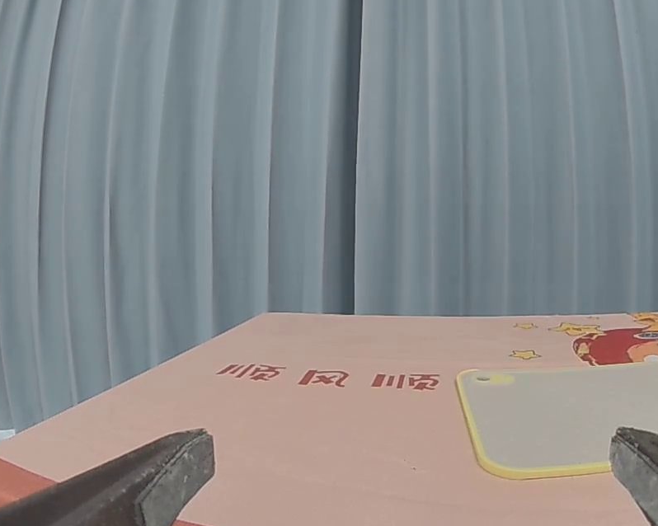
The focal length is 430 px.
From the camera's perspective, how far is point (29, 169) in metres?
1.515

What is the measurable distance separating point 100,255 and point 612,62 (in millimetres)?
1812

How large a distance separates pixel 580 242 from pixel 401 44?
2.605 feet

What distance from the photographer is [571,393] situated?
0.344 metres

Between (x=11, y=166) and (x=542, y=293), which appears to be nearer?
(x=542, y=293)

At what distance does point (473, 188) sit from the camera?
1.160m

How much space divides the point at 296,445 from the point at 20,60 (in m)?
2.036

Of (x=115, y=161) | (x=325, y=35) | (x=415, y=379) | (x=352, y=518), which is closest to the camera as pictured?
(x=352, y=518)

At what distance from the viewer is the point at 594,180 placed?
1.067 m

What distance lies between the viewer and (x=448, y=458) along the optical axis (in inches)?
10.62

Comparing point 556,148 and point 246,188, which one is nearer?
point 556,148

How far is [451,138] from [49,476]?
1169 millimetres

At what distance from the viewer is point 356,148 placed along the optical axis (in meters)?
1.180

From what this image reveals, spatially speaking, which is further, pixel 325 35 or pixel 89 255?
pixel 89 255

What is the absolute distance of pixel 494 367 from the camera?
0.450 m

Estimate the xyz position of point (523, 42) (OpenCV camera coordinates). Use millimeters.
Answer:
(564, -655, 1084)

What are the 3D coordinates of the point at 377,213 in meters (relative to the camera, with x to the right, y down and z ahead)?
(0.136, -0.139, 1.204)

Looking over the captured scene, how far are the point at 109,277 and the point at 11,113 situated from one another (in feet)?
2.849

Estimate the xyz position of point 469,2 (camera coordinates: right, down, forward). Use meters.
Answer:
(0.409, -0.790, 1.110)

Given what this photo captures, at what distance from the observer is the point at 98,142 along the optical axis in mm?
1441

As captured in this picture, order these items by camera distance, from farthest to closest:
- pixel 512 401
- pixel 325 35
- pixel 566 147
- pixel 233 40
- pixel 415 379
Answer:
pixel 233 40
pixel 325 35
pixel 566 147
pixel 415 379
pixel 512 401

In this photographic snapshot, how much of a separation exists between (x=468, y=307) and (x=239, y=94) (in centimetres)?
96.1

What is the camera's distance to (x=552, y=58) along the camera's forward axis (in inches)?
41.95
